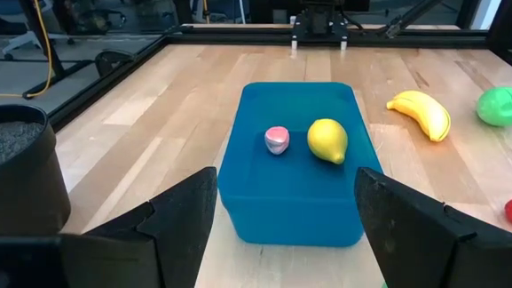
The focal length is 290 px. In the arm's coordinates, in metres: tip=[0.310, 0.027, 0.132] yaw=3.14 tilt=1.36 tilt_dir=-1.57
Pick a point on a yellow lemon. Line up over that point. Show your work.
Yellow lemon: pixel (327, 140)
Spot straight below the gripper: below the picture
Offset right in the picture ≈ 0.057 m
Offset up in the picture ≈ 0.170 m
Picture right, in the arm's axes = (cos(yaw), sin(yaw)) = (cos(3.14), sin(3.14)) = (-1.000, 0.002)
Picture up, in the arm's axes = (-sin(yaw), cos(yaw)) = (-0.002, -1.000)
Move = offset right × picture right + offset up × picture up = 0.057 × (-1.000, 0.002) + 0.170 × (-0.002, -1.000) = (-0.057, -0.170) m
Goal = tip + move = (0.310, 0.027) + (-0.057, -0.170) = (0.253, -0.143) m
Distance to move = √((-0.057)² + (-0.170)²) = 0.179 m
Already lined up (within 0.02 m)? 0.179 ≥ 0.02, so no
